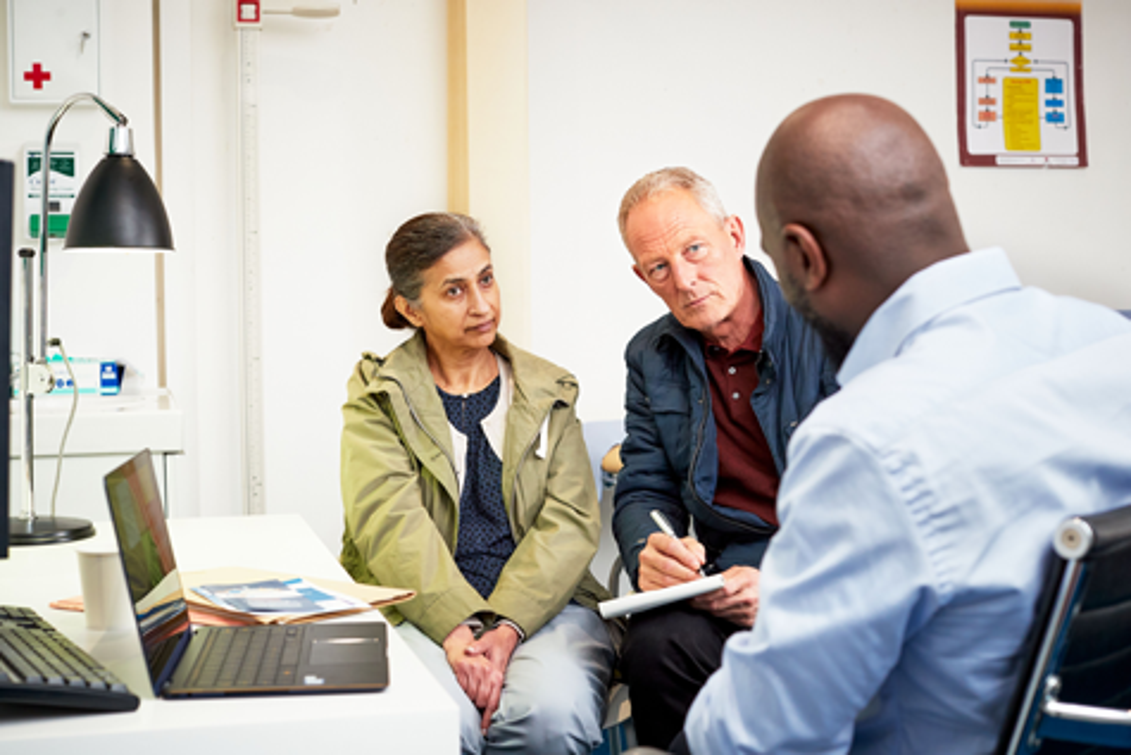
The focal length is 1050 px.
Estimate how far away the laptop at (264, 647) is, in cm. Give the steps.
Edges: (104, 478), (387, 686)
Real size ≈ 35.7 cm
Size in the image = √((387 - 104)² + (686 - 478)²) = 351 px
Depth = focal length × real size / size in the image = 1050 × 35.7 / 351 = 106.8 cm
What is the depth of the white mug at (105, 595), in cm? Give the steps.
Edges: (100, 550), (110, 631)
Real size ≈ 9.3 cm
Size in the image = √((110 - 100)² + (631 - 550)²) = 82 px
Depth = focal length × real size / size in the image = 1050 × 9.3 / 82 = 119.1 cm
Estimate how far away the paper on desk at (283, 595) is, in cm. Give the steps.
Edges: (183, 595), (415, 595)
Real size ≈ 30.2 cm
Size in the image = 415 - 183 = 232 px
Depth = focal length × real size / size in the image = 1050 × 30.2 / 232 = 136.7 cm
